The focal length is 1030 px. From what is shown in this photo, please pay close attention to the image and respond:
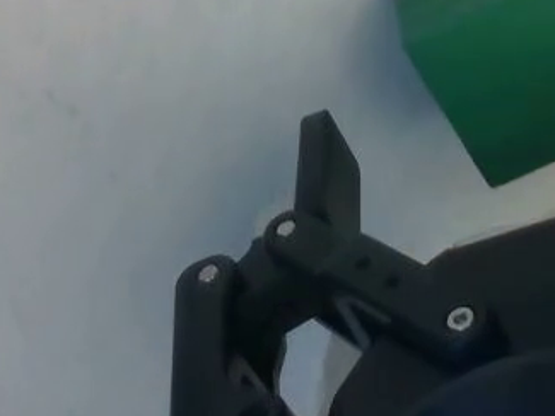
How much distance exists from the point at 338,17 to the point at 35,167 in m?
0.10

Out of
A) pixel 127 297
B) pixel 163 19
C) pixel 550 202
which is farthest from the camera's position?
pixel 127 297

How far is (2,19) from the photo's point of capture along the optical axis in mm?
294

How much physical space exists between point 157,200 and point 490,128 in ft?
0.40

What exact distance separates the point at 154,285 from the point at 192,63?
0.284 ft

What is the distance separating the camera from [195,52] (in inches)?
11.73

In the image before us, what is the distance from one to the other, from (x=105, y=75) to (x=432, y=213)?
0.361 ft

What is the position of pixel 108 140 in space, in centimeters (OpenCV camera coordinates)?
(-5.0, -2.0, 31.7)

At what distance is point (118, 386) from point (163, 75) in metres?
0.13

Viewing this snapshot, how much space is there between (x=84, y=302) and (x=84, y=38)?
10.0cm

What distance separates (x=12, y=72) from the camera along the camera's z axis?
30.4 centimetres

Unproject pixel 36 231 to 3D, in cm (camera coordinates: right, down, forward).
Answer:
(-7.6, 0.7, 33.9)

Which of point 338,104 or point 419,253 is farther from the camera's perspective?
point 419,253

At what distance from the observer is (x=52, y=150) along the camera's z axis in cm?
32.0

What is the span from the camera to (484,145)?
25.0cm

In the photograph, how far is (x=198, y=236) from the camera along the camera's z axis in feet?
1.11

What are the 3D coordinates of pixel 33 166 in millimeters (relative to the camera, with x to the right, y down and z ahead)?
(-74, -13, 324)

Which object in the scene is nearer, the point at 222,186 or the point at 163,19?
the point at 163,19

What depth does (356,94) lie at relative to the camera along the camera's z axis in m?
0.30

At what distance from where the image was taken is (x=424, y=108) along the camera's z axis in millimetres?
307

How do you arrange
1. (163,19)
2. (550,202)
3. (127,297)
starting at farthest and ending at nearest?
(127,297) → (550,202) → (163,19)

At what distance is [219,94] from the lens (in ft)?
1.00
